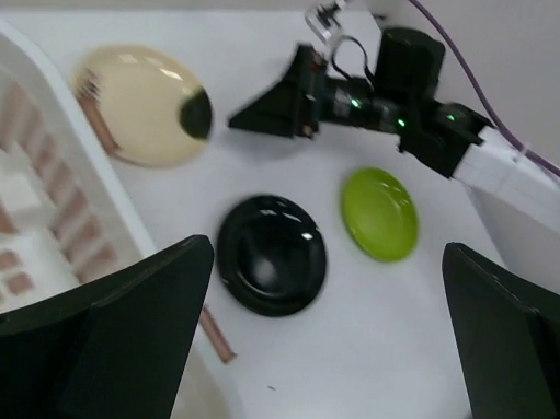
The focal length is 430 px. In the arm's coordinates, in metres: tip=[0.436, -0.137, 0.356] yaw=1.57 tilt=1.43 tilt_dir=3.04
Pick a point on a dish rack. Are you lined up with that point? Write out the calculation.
Dish rack: pixel (68, 228)
Where the gripper would land if lowered vertically: (113, 363)
Error right in the image: about -0.071 m
Error up in the image: about 0.088 m
Image right, in the arm's axes = (cos(yaw), sin(yaw)) = (cos(1.57), sin(1.57)) = (0.001, 1.000)
Image up, in the arm's axes = (-sin(yaw), cos(yaw)) = (-1.000, 0.001)
Move = error right * image right + error up * image up = -0.071 * (0.001, 1.000) + 0.088 * (-1.000, 0.001) = (-0.088, -0.071) m
Goal = tip + move = (0.436, -0.137) + (-0.088, -0.071) = (0.348, -0.208) m
Distance to move = sqrt((-0.088)^2 + (-0.071)^2) = 0.113 m
Lined up (within 0.02 m)? 0.113 >= 0.02, so no
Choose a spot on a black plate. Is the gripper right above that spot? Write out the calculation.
Black plate: pixel (270, 249)
Where the gripper would land if lowered vertically: (113, 363)
Error right in the image: about 0.138 m
Error up in the image: about 0.143 m
Image right, in the arm's axes = (cos(yaw), sin(yaw)) = (cos(1.57), sin(1.57)) = (0.001, 1.000)
Image up, in the arm's axes = (-sin(yaw), cos(yaw)) = (-1.000, 0.001)
Move = error right * image right + error up * image up = 0.138 * (0.001, 1.000) + 0.143 * (-1.000, 0.001) = (-0.143, 0.138) m
Goal = tip + move = (0.436, -0.137) + (-0.143, 0.138) = (0.293, 0.001) m
Distance to move = sqrt((-0.143)^2 + 0.138^2) = 0.199 m
Lined up (within 0.02 m)? 0.199 >= 0.02, so no
